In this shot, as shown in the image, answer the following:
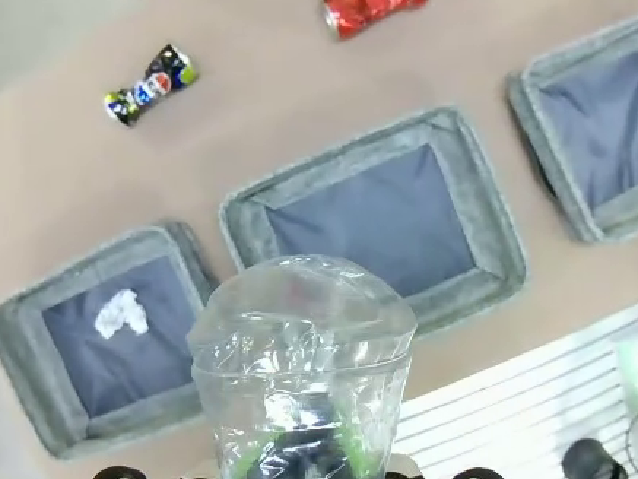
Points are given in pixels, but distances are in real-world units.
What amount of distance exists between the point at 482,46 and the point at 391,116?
0.146 m

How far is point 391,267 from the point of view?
61.4cm

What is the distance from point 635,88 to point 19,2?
6.109ft

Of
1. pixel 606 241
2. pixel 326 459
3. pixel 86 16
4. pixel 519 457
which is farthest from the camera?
pixel 86 16

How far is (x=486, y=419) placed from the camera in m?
0.763

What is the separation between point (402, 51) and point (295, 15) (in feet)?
0.444

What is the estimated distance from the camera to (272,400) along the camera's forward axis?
0.101m

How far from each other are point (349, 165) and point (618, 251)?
355mm

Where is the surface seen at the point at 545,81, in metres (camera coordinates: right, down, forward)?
(0.274, -0.195, 0.585)

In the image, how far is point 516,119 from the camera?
60.0cm

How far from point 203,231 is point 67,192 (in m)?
0.196

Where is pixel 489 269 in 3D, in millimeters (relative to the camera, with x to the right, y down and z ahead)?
(200, 32, 598)

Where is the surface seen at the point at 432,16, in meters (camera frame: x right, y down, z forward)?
(0.140, -0.273, 0.600)

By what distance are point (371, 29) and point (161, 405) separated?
0.538 metres

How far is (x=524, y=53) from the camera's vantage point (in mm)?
595

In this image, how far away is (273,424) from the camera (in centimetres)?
10.0

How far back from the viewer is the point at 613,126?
0.584 metres

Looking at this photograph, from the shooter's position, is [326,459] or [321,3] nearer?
[326,459]

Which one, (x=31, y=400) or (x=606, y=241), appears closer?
(x=606, y=241)

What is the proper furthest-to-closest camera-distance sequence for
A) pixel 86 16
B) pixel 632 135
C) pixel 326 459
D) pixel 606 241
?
pixel 86 16 > pixel 632 135 > pixel 606 241 > pixel 326 459

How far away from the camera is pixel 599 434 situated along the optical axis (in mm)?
750

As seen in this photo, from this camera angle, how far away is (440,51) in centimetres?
60.2
